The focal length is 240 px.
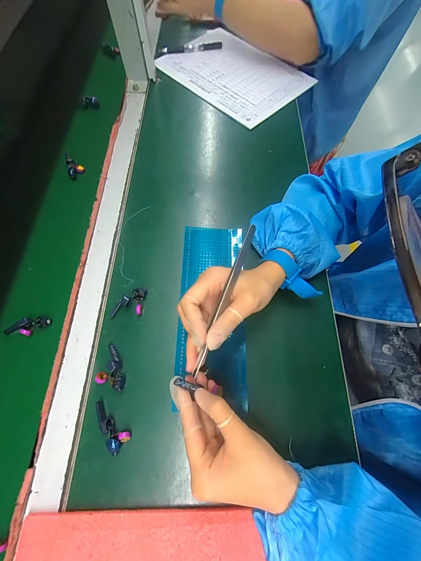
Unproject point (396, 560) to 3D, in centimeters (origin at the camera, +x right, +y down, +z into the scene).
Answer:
(13.4, 20.1, 17.3)

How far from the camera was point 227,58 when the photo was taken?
0.52 metres

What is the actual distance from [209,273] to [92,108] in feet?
1.46

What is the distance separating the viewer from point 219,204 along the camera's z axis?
0.38 metres

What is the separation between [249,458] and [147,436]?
123mm

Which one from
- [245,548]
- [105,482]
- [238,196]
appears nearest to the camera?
[245,548]

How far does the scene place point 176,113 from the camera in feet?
1.51

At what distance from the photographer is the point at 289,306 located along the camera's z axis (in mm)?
328

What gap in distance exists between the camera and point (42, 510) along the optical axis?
0.763 feet

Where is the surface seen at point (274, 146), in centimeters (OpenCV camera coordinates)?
(11.4, -24.0, 43.0)

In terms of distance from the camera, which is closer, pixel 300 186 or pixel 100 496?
pixel 100 496

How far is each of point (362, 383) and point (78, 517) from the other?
356mm

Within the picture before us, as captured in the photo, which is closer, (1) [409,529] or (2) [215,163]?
(1) [409,529]

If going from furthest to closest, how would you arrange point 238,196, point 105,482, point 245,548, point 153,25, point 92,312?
point 153,25, point 238,196, point 92,312, point 105,482, point 245,548

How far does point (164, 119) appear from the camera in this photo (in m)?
0.45

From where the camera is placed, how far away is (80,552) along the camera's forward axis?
21.7cm

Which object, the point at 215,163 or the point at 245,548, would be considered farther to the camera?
the point at 215,163

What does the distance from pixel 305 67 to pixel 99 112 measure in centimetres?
42.2

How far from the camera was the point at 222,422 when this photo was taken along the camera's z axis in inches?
7.95

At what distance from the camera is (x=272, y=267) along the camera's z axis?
27.2 cm

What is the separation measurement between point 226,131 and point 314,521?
51.1cm

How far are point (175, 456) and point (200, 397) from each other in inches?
3.56

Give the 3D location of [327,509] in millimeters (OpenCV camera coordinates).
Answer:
(86, 168, 176)
